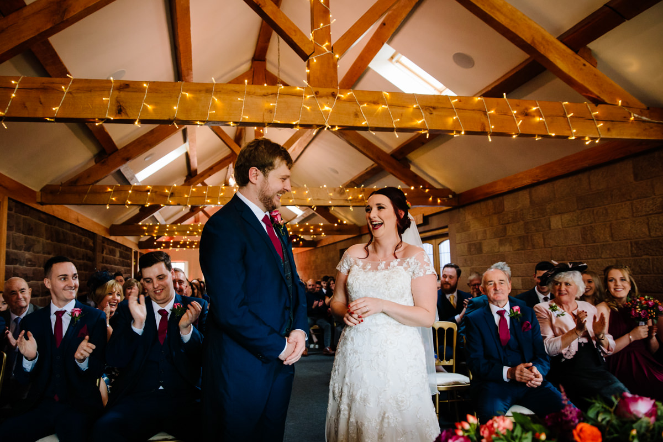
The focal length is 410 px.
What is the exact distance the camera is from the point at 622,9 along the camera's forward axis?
11.1ft

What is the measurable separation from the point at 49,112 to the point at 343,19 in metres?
3.97

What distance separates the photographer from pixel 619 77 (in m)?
3.90

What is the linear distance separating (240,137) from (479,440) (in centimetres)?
1002

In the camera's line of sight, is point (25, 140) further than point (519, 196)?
No

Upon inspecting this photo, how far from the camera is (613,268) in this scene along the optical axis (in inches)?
130

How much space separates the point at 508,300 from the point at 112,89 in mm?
3218

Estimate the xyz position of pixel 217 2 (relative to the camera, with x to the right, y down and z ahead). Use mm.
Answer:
(-1365, -2627, 4969)

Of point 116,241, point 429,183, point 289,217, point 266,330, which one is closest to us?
point 266,330

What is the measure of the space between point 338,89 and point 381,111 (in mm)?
403

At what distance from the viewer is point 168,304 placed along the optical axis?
2.26 metres

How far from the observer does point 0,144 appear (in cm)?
429

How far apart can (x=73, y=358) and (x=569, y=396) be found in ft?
10.0

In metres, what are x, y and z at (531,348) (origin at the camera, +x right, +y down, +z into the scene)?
(1.28, 0.82, 2.65)

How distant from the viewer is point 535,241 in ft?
18.2

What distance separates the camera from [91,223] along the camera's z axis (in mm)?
8250

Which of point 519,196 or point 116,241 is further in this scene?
point 116,241

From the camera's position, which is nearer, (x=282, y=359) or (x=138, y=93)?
(x=282, y=359)

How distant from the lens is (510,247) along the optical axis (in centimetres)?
604

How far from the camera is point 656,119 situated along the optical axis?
3.80m

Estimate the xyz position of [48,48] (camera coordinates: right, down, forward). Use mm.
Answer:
(-2481, -1511, 3629)

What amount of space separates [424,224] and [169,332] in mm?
6924

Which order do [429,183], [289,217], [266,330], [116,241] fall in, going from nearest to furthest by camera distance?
[266,330] → [429,183] → [116,241] → [289,217]
